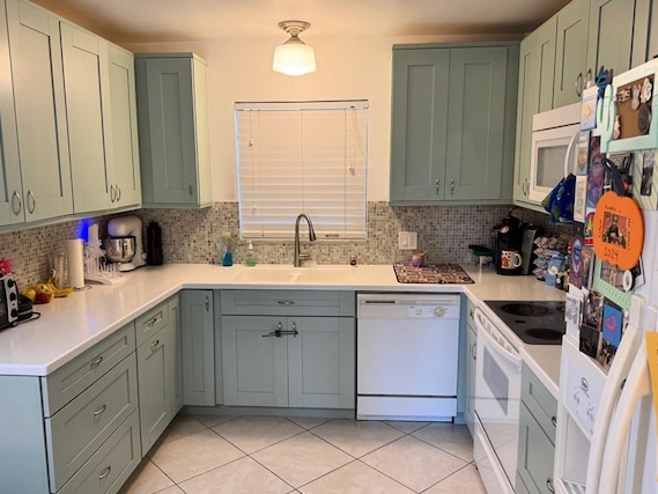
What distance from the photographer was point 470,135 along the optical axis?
10.3 feet

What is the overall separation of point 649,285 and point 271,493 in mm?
2138

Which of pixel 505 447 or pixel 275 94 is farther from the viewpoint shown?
pixel 275 94

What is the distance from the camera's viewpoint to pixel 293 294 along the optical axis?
120 inches

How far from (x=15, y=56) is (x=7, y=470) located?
5.31ft

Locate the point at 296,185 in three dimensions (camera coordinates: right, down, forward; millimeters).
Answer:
(-230, -433, 3556)

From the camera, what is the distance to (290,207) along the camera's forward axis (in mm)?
3586

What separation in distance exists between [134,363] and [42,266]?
81 centimetres

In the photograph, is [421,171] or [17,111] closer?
[17,111]

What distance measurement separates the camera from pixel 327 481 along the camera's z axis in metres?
2.56

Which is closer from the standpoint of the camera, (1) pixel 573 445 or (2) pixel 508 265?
(1) pixel 573 445

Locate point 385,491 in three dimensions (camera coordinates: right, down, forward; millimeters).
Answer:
(283, 1221, 2490)

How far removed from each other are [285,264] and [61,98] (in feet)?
5.75

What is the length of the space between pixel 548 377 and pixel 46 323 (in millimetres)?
2029

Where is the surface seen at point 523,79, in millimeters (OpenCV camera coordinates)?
(1142, -986, 2995)

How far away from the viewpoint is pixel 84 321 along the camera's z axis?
7.27 feet

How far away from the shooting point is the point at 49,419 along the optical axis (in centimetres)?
177

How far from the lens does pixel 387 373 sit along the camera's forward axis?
3067 mm

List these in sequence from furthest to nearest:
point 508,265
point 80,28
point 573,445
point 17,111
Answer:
point 508,265
point 80,28
point 17,111
point 573,445

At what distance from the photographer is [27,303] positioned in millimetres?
2221

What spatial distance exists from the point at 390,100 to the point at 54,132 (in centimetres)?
202

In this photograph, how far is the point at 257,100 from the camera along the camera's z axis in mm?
3476

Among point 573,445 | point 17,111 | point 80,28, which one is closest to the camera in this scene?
point 573,445
